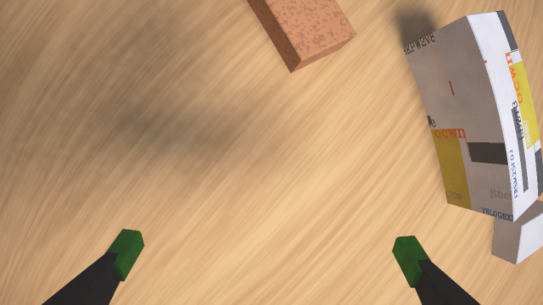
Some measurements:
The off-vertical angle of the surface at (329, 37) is 90 degrees.
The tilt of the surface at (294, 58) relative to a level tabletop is 90 degrees.
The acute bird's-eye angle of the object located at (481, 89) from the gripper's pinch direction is 68 degrees.
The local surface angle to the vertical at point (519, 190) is 90 degrees.
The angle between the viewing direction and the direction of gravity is 8 degrees.
